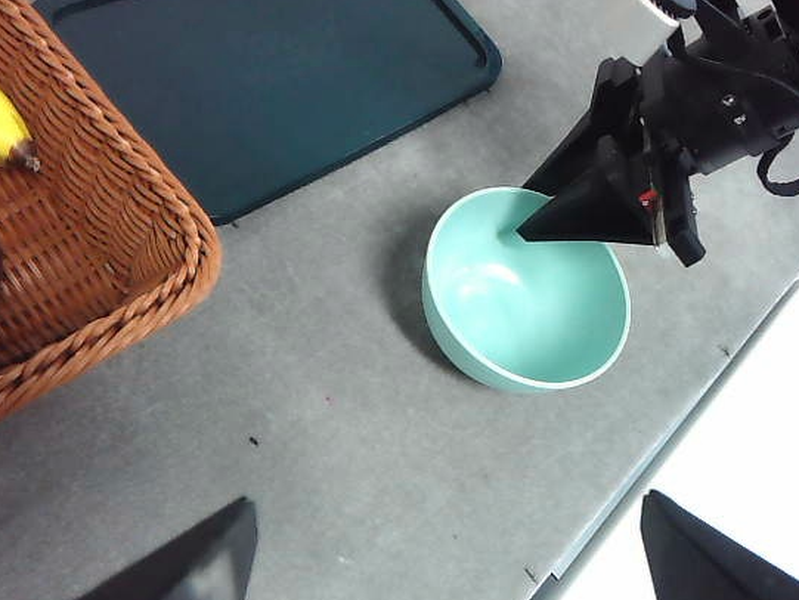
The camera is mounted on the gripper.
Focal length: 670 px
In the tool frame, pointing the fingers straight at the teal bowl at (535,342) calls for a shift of 1.9 inches to the right and 2.5 inches down.
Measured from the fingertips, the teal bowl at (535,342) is 11.2 inches away.
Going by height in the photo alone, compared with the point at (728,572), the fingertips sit higher.
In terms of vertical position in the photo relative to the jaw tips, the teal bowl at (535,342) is further up.
